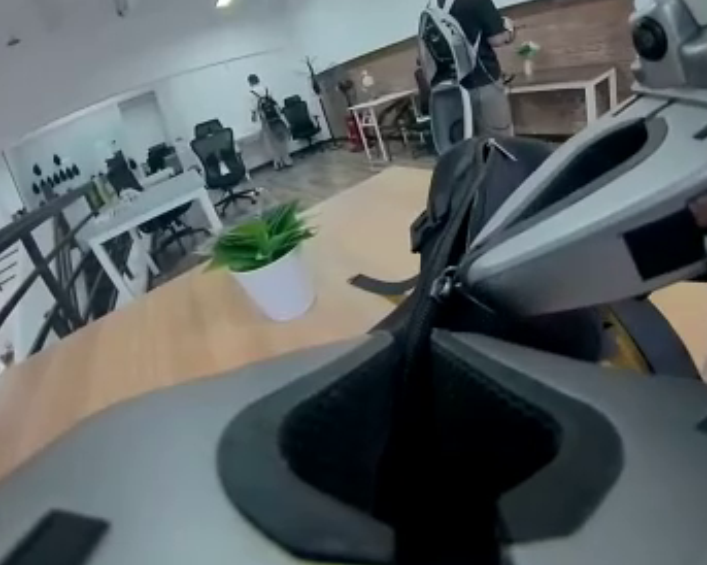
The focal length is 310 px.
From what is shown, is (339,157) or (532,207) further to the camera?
(339,157)

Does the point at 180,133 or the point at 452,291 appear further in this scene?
the point at 180,133

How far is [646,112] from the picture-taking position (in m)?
0.071

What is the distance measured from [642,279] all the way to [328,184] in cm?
357.4

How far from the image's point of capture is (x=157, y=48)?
12.621ft

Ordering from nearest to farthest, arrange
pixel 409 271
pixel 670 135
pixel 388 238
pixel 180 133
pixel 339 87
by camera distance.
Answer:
pixel 670 135 < pixel 409 271 < pixel 388 238 < pixel 339 87 < pixel 180 133

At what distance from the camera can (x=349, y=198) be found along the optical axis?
74.7cm

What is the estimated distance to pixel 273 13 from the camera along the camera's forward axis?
412.3cm

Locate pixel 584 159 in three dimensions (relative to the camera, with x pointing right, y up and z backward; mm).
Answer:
(89, 42, -93)

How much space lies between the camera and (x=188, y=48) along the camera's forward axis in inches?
157.46

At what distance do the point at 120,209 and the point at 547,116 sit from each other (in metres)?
3.728

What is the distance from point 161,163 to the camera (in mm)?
4830

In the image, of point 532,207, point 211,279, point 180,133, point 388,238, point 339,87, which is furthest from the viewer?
point 180,133

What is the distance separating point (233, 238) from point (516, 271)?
35.4 cm

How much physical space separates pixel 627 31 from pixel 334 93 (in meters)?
4.131

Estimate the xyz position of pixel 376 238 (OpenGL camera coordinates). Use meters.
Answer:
(0.039, 0.077, -0.552)

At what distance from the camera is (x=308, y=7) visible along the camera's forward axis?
3665mm

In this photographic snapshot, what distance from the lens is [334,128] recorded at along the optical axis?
193.55 inches

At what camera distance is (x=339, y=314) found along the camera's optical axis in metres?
0.425

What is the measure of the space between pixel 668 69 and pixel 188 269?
118.12 inches

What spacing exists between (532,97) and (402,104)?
165.8cm

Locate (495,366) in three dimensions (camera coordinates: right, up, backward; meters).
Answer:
(0.037, -0.024, -0.082)

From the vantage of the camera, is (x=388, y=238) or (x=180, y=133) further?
(x=180, y=133)
